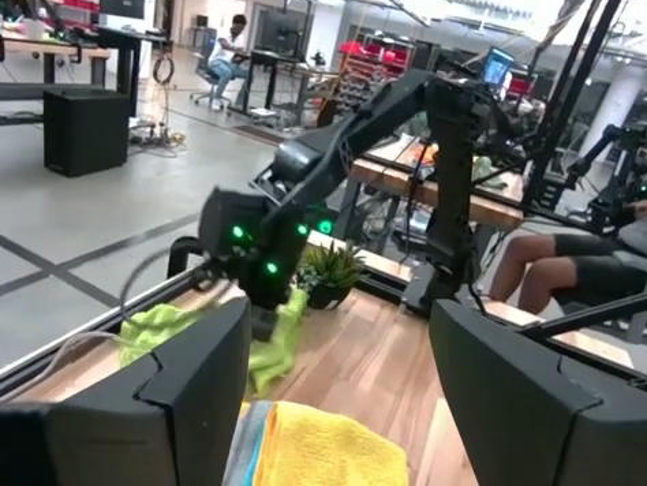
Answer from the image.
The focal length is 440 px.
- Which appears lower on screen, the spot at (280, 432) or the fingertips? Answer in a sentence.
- The spot at (280, 432) is lower in the picture.
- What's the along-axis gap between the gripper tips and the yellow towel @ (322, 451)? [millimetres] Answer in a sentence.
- Along where the gripper points, the separation between its tips and the yellow towel @ (322, 451) is 217 millimetres.
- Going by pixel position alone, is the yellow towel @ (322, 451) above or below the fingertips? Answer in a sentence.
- In the photo, the yellow towel @ (322, 451) is below the fingertips.
